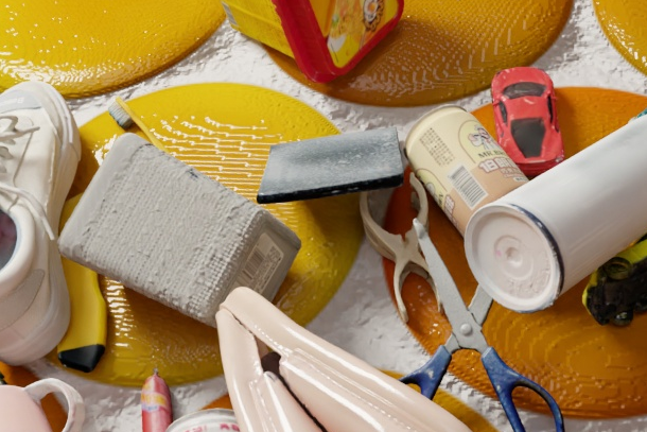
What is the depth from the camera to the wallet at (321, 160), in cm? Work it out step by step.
Edge pixels: (261, 178), (404, 158)
Real size parallel to the image plane ~ 10.0 cm
Size in the image = sqrt((404 - 261)**2 + (178 - 158)**2) = 144 px
Focal length ~ 970 px
Depth = focal length * real size / size in the image = 970 * 10.0 / 144 = 67.4 cm
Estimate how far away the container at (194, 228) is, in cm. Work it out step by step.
Edge pixels: (86, 188), (274, 295)
Real size parallel to the image plane ~ 14.0 cm
Size in the image = sqrt((274 - 86)**2 + (295 - 188)**2) = 216 px
Depth = focal length * real size / size in the image = 970 * 14.0 / 216 = 62.9 cm
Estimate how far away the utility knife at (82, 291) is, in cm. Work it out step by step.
Edge pixels: (81, 194), (71, 368)
Real size parallel to the image plane ~ 12.1 cm
Size in the image = sqrt((81 - 71)**2 + (368 - 194)**2) = 174 px
Depth = focal length * real size / size in the image = 970 * 12.1 / 174 = 67.5 cm
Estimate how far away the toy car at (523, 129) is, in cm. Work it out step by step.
Edge pixels: (518, 66), (535, 176)
Real size parallel to the image plane ~ 8.1 cm
Size in the image = sqrt((535 - 518)**2 + (176 - 66)**2) = 111 px
Depth = focal length * real size / size in the image = 970 * 8.1 / 111 = 70.8 cm
